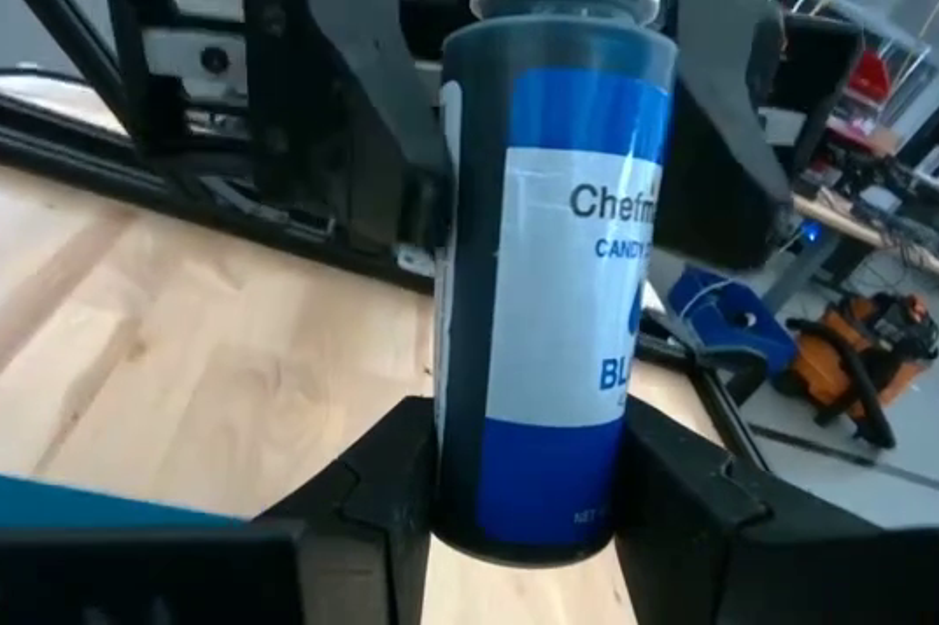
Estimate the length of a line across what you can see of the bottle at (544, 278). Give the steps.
Physical size: about 3.0 cm
Edge pixels: (437, 275), (642, 281)
Size in pixels = sqrt((642 - 437)^2 + (281 - 275)^2) = 205 px
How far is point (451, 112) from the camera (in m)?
0.079
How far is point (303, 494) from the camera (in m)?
0.064
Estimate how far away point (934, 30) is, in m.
4.260
